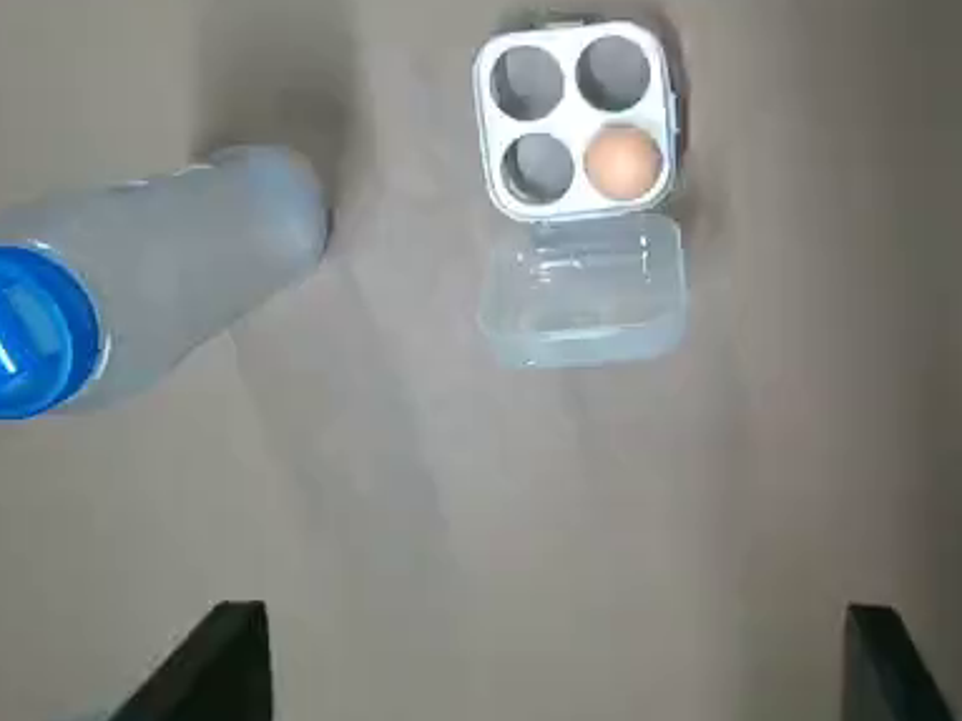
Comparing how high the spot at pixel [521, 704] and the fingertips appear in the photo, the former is lower.
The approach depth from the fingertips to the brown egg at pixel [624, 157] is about 14.4 inches.
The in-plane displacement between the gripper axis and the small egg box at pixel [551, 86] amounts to 1.3 inches left and 4.7 inches up.
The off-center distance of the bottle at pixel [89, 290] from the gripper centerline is 7.5 inches left.
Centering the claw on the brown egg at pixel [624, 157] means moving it 0.3 inches right and 3.2 inches up.
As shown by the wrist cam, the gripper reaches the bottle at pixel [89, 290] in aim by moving up.
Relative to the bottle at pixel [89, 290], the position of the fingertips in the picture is lower.
